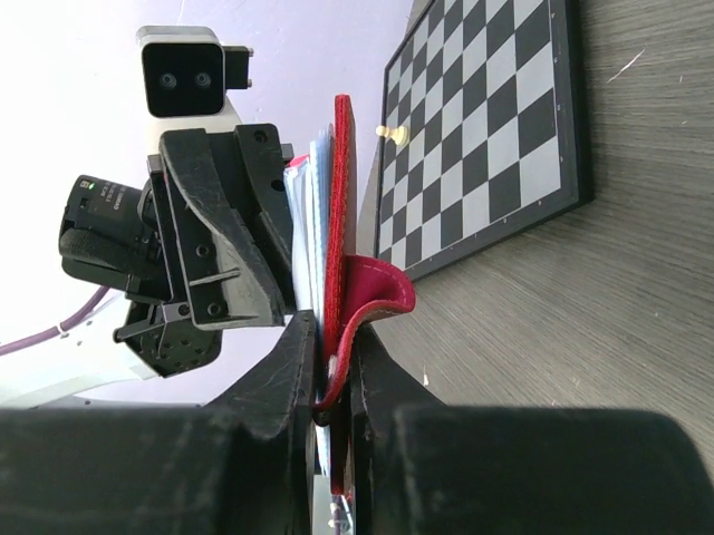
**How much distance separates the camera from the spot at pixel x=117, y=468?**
1.2in

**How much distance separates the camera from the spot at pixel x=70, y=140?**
25.5in

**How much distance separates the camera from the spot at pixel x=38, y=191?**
25.9in

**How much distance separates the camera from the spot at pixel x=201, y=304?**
8.9in

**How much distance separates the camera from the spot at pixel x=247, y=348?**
32.5in

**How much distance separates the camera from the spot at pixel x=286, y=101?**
27.7in

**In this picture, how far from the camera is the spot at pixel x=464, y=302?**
16.1in

